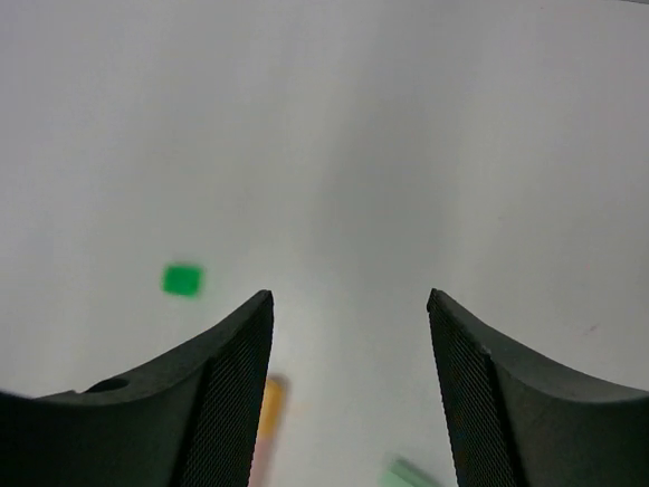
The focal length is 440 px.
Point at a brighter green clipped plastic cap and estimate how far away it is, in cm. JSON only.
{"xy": [182, 278], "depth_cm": 39.3}
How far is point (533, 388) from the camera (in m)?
0.07
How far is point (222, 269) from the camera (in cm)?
39.6
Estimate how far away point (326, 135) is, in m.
0.40
